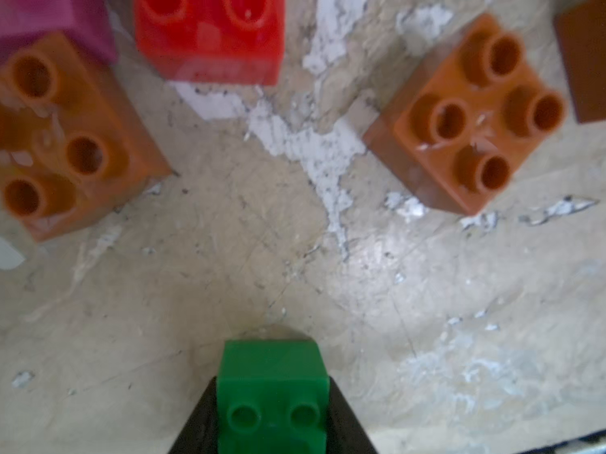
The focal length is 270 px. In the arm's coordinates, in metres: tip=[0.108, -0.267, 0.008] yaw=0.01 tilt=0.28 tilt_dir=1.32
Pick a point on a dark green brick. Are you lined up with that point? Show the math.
Dark green brick: at (272, 421)
Spot straight below the gripper: (274, 392)
Gap right in the picture: about -0.002 m
Gap up in the picture: about 0.006 m, ignoring height (the point only appears below the landing spot because of the viewpoint)
Picture right, in the arm's axes = (cos(yaw), sin(yaw)) = (cos(0.01), sin(0.01)) = (1.000, 0.010)
Picture up, in the arm's axes = (-sin(yaw), cos(yaw)) = (-0.010, 1.000)
Move = gap right * picture right + gap up * picture up = -0.002 * (1.000, 0.010) + 0.006 * (-0.010, 1.000) = (-0.002, 0.006) m
New position = tip + move = (0.108, -0.267) + (-0.002, 0.006) = (0.106, -0.261) m
Distance to move = sqrt((-0.002)^2 + 0.006^2) = 0.006 m
Lined up (within 0.02 m)? 0.006 < 0.02, so yes
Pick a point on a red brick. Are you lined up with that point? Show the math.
Red brick: at (212, 37)
Spot straight below the gripper: (274, 392)
Gap right in the picture: about -0.013 m
Gap up in the picture: about 0.097 m
Picture right, in the arm's axes = (cos(yaw), sin(yaw)) = (cos(0.01), sin(0.01)) = (1.000, 0.010)
Picture up, in the arm's axes = (-sin(yaw), cos(yaw)) = (-0.010, 1.000)
Move = gap right * picture right + gap up * picture up = -0.013 * (1.000, 0.010) + 0.097 * (-0.010, 1.000) = (-0.014, 0.097) m
New position = tip + move = (0.108, -0.267) + (-0.014, 0.097) = (0.094, -0.170) m
Distance to move = sqrt((-0.014)^2 + 0.097^2) = 0.098 m
Lined up (within 0.02 m)? 0.098 >= 0.02, so no
